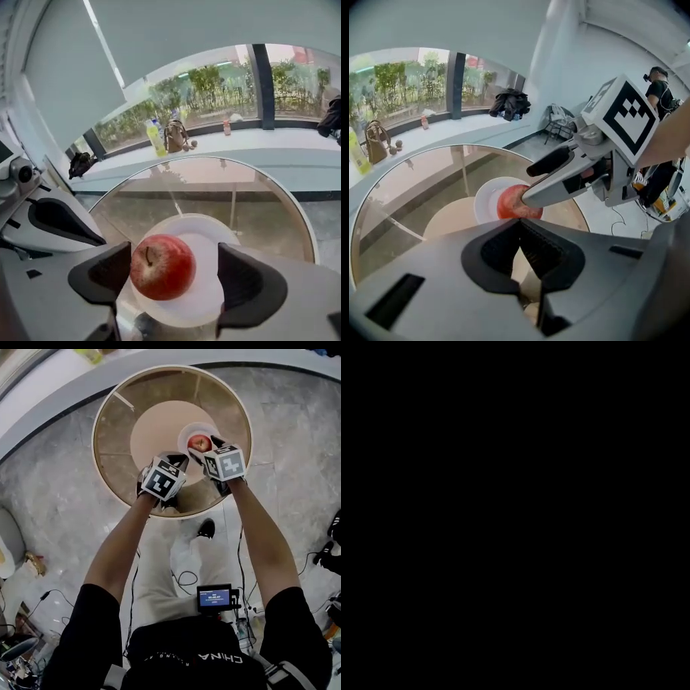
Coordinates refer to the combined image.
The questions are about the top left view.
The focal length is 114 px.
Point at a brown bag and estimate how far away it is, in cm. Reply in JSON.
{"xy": [174, 134], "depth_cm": 64.8}
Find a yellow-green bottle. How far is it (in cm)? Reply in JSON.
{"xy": [155, 136], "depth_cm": 66.5}
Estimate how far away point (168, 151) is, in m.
0.725
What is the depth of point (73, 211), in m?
0.118
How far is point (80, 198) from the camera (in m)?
1.878
